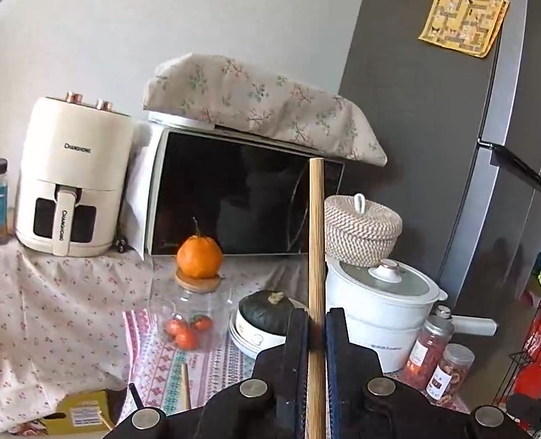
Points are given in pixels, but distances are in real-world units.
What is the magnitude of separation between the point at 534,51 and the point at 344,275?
0.795 meters

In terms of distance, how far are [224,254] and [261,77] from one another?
0.379 m

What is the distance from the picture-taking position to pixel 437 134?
82.6 cm

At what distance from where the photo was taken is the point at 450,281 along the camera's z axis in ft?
2.552

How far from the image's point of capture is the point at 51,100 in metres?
0.541

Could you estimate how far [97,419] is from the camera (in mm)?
636

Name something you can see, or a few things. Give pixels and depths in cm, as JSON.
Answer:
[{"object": "fridge", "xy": [488, 102], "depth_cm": 70.2}, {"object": "microwave", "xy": [238, 199], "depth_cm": 73.8}, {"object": "air fryer", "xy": [70, 187], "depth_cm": 57.9}, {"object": "wooden chopstick", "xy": [316, 244], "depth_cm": 14.3}]

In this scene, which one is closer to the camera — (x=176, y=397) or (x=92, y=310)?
(x=176, y=397)

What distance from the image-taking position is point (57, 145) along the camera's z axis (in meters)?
0.551

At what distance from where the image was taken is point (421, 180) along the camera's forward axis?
2.842 ft

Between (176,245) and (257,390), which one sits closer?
(257,390)

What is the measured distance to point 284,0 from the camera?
95.5 cm

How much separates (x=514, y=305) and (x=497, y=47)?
3.778 feet

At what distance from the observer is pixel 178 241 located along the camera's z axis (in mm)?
685

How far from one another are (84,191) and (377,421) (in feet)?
2.186

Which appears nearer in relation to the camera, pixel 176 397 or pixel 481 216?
pixel 176 397

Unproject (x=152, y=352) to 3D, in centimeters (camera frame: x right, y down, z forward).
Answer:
(-21.4, 22.9, 55.8)

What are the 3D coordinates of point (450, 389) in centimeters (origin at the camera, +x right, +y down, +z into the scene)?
(31.5, 30.8, 51.0)
